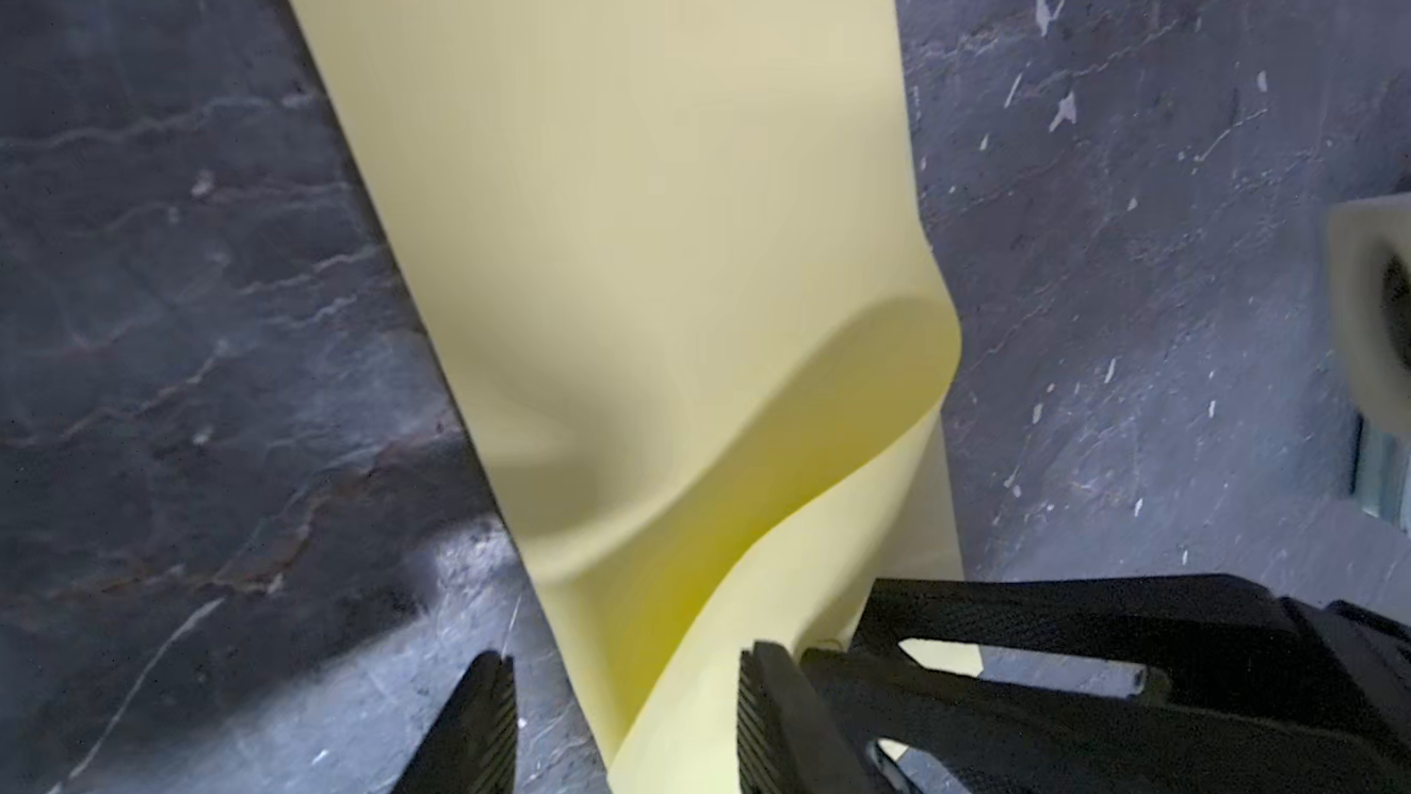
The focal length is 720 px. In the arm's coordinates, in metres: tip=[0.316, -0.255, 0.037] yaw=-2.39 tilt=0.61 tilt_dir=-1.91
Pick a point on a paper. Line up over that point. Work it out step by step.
Paper: pixel (599, 9)
Spot straight below the gripper: (540, 604)
Offset right in the image ≈ 0.010 m
Offset up in the image ≈ 0.085 m
Image right, in the arm's axes = (cos(yaw), sin(yaw)) = (cos(-2.39), sin(-2.39)) = (-0.731, -0.683)
Image up, in the arm's axes = (-sin(yaw), cos(yaw)) = (0.683, -0.731)
Move = offset right · image right + offset up · image up = 0.010 · (-0.731, -0.683) + 0.085 · (0.683, -0.731) = (0.051, -0.069) m
New position = tip + move = (0.316, -0.255) + (0.051, -0.069) = (0.367, -0.324) m
Length of the move = √(0.051² + (-0.069)²) = 0.086 m
Lined up already (within 0.02 m)? 0.086 ≥ 0.02, so no
